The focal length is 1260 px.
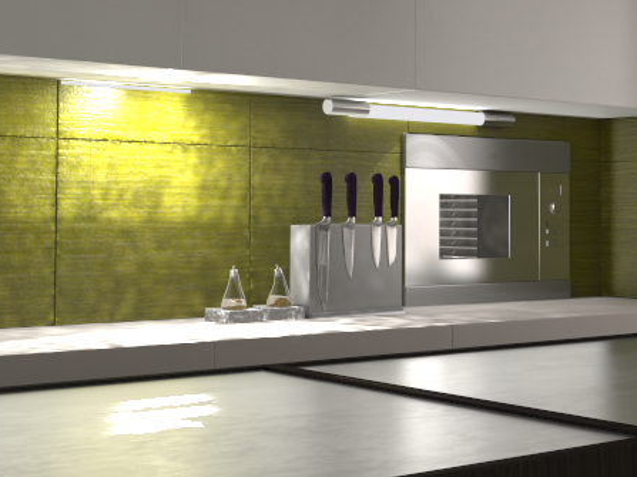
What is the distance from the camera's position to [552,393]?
4.90 ft

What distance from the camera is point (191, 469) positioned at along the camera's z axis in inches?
41.2

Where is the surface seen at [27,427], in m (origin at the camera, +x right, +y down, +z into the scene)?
(-0.28, 0.18, 1.24)

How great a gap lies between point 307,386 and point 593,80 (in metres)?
2.08

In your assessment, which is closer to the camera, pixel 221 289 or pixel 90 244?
pixel 90 244

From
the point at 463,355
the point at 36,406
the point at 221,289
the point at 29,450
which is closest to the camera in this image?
the point at 29,450

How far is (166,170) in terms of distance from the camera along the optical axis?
9.70ft

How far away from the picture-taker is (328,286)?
10.1 feet

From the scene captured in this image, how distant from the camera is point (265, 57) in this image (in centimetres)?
272

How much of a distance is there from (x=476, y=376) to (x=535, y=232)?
6.98 ft

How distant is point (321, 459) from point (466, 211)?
2501 mm

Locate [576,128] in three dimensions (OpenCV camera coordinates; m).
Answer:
(0.79, -0.33, 3.84)

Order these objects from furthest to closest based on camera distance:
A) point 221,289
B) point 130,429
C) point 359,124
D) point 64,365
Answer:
point 359,124
point 221,289
point 64,365
point 130,429

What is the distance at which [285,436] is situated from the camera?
3.94ft

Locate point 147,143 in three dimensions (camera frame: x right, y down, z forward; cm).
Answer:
(-40, -22, 293)

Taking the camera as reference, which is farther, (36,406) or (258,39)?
(258,39)

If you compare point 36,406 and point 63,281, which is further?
point 63,281

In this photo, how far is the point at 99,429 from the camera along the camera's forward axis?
1233 mm

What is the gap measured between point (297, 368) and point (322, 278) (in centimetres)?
138

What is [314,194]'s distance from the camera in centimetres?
323

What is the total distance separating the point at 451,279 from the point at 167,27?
1.29 metres

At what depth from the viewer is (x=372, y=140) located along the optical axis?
3.34 m

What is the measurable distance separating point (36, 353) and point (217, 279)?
83cm
